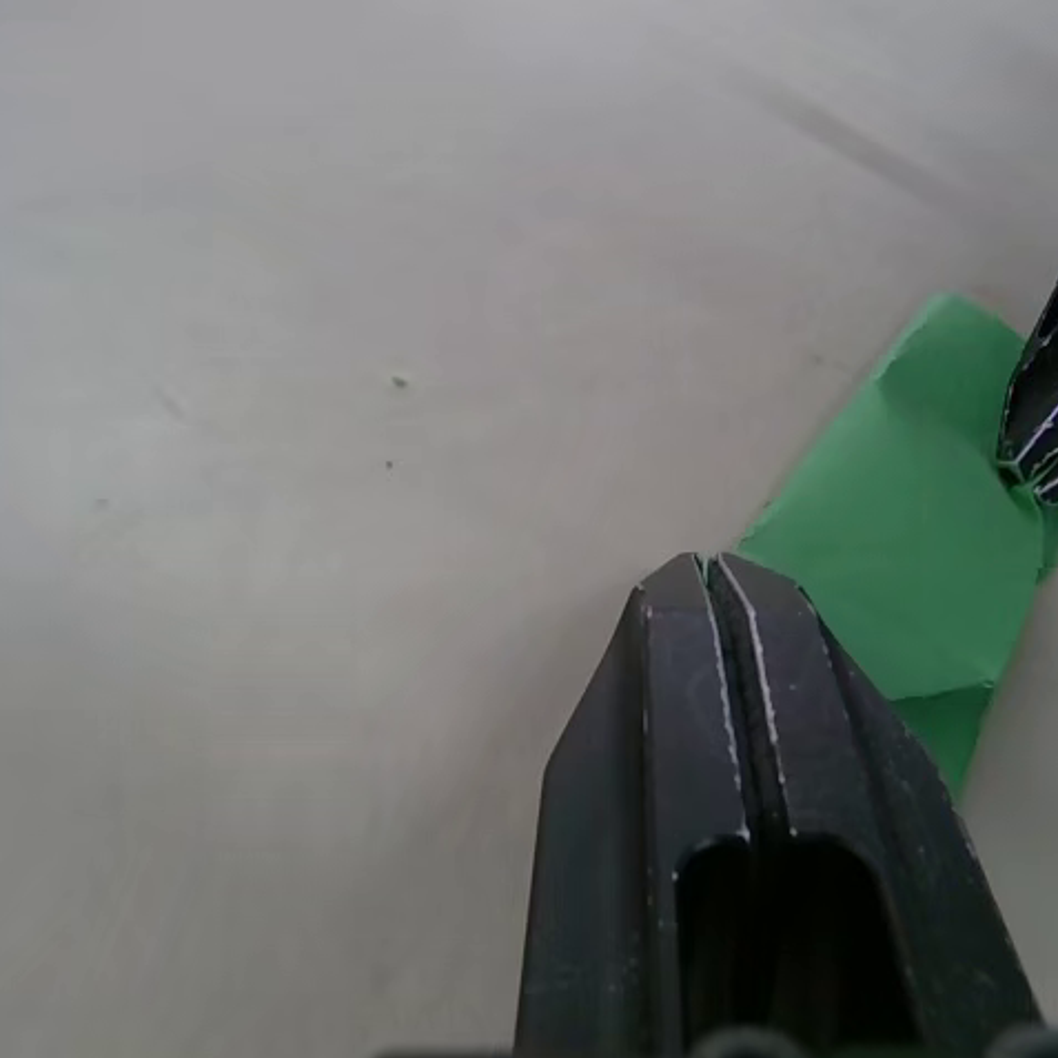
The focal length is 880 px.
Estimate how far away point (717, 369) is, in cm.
13.9
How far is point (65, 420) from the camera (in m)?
0.111
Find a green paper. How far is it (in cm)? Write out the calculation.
Location: (917, 553)
Endpoints: (824, 433), (1031, 599)
Apparent span = √((1031 - 824)² + (599 - 433)²) = 265 px
Actual span ≈ 3.8 cm
Distance from the camera = focal length × actual span / apparent span = 880 × 3.8 / 265 = 12.6 cm
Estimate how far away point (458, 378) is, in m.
0.129
